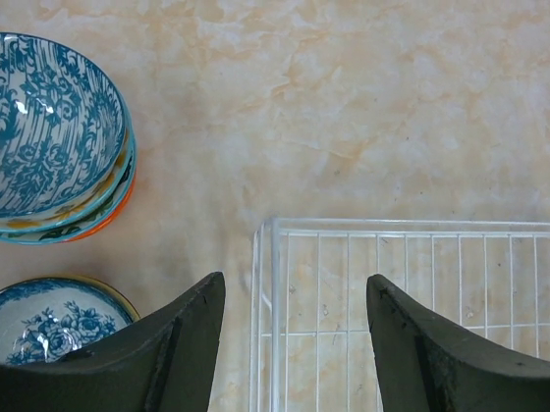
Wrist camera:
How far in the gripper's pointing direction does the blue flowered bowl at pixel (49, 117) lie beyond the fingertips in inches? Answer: 5.6 inches.
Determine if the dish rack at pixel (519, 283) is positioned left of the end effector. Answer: Nope.
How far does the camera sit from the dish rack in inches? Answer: 16.1 inches.
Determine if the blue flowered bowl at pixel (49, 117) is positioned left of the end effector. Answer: Yep.
